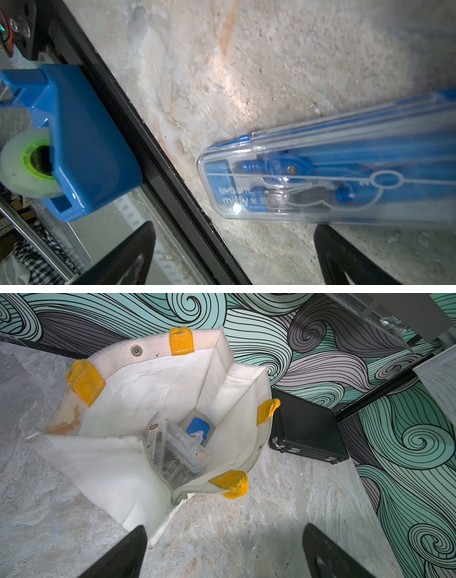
Prompt: how should u move the fingers to reach the blue tape dispenser @ 73,138 (side, height, depth)
(Unit: m)
Response: left by 0.121, up by 0.035, forward by 0.046

